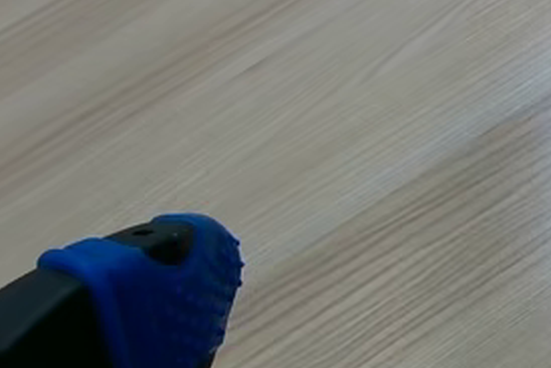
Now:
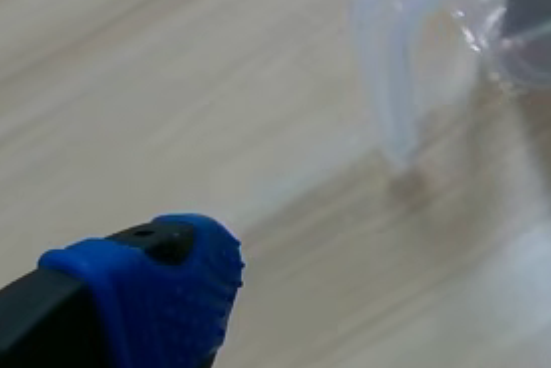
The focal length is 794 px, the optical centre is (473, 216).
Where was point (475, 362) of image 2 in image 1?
out of view
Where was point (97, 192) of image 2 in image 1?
[361, 97]
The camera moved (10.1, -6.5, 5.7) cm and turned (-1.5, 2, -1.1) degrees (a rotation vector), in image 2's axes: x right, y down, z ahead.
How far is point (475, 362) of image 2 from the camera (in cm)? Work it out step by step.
Same point in image 1: out of view, so can't triangulate
Depth by eye: about 28.3 cm
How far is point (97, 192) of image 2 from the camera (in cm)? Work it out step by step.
Same point in image 1: (361, 97)
Lens distortion: small
Without the rotation = (361, 97) rotated by (1.5, -2, 1.1) degrees = (335, 73)
Parallax in x = 335 - 97 = 238 px
Pixels from centre = 335 - 473 = -138 px
Depth = (focal length * move right - pixels from centre * move ahead) / parallax = (794 * 10.1 - (-138) * 5.7) / 238 = (8019.4 - (-786.6)) / 238 = 8806 / 238 = 37.0 cm
